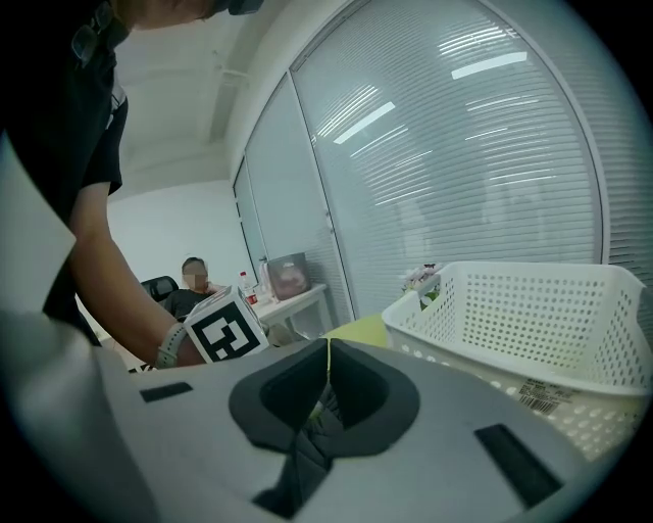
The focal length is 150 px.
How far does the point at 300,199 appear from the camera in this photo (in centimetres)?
94.5

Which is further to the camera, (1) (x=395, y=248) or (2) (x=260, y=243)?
(2) (x=260, y=243)

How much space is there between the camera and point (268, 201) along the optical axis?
128.1cm

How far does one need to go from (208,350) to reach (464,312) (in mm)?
455

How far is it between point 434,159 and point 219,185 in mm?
2797

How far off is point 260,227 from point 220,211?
114.3 centimetres

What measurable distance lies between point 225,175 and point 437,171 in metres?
2.86

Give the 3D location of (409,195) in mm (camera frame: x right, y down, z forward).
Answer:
(302, -236, 506)

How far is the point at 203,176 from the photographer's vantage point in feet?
6.25

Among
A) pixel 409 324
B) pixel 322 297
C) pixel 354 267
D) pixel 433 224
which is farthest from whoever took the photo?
pixel 322 297

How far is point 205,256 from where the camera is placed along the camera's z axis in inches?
77.22

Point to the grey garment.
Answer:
(304, 449)

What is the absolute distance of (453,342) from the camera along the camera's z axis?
0.28m

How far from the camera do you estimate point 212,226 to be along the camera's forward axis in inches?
79.38

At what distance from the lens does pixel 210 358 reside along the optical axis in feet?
0.38

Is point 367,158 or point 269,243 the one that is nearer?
point 367,158

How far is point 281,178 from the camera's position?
3.416 feet

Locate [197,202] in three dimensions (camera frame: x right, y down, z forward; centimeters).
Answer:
(-200.1, -87.5, 187.8)
